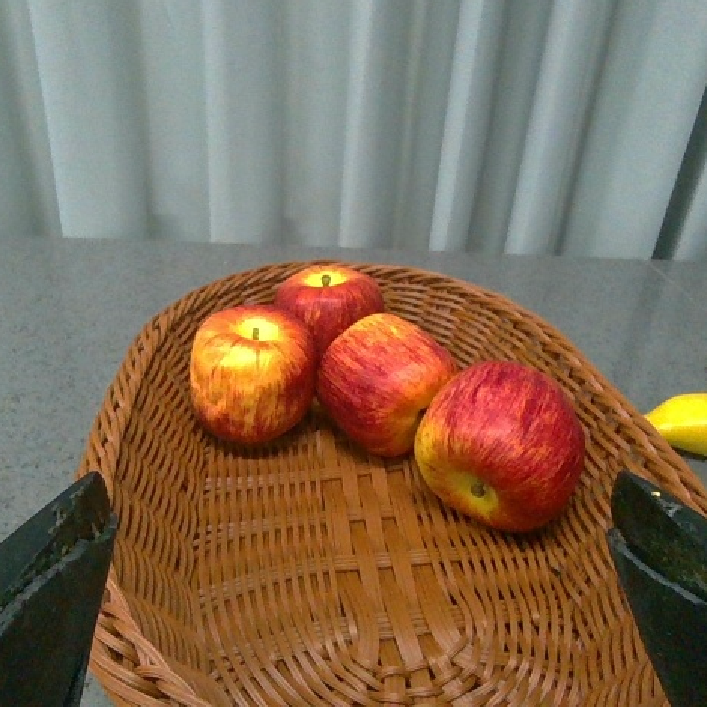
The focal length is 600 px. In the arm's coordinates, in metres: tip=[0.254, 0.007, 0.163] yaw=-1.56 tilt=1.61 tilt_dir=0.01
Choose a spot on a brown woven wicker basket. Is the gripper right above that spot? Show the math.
Brown woven wicker basket: pixel (294, 570)
Going straight down, the gripper lands: below the picture
Offset right in the picture ≈ -0.007 m
Offset up in the picture ≈ 0.102 m
Picture right, in the arm's axes = (cos(yaw), sin(yaw)) = (cos(-1.56), sin(-1.56)) = (0.011, -1.000)
Picture up, in the arm's axes = (-sin(yaw), cos(yaw)) = (1.000, 0.011)
Move = offset right * picture right + offset up * picture up = -0.007 * (0.011, -1.000) + 0.102 * (1.000, 0.011) = (0.102, 0.008) m
Goal = tip + move = (0.254, 0.007) + (0.102, 0.008) = (0.356, 0.015) m
Length of the move = sqrt(0.102^2 + 0.008^2) = 0.102 m
Lined up (within 0.02 m)? 0.102 >= 0.02, so no
